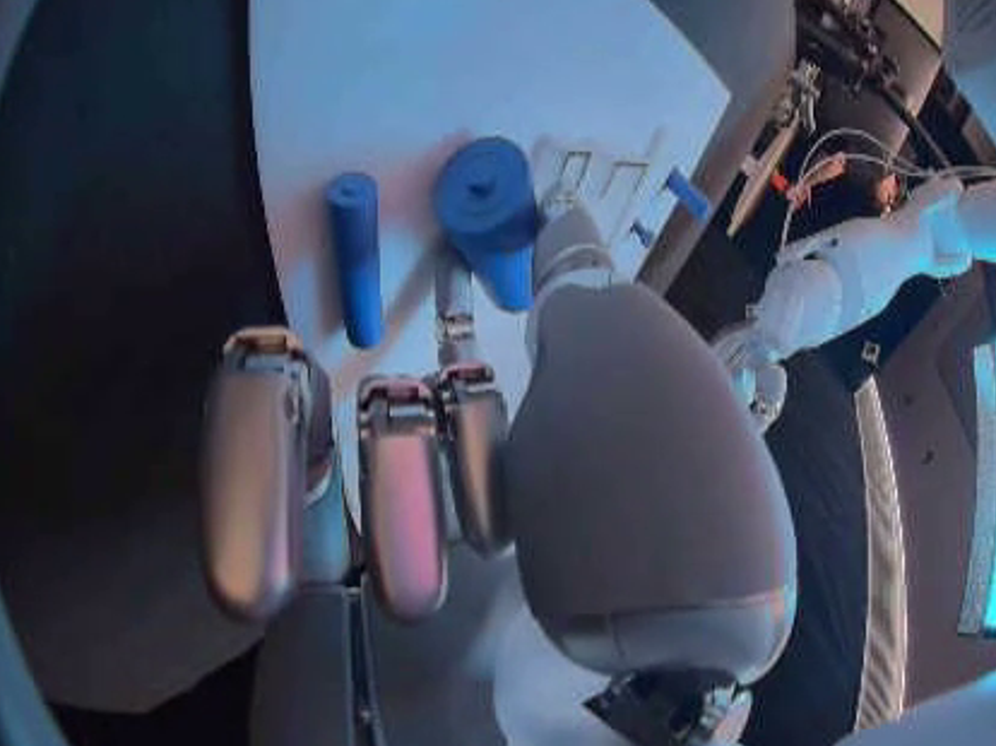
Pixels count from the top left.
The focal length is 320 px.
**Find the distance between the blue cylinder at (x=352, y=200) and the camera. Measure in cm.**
Roughly 7.5 centimeters.

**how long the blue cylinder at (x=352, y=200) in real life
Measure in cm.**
Roughly 4.7 centimeters.

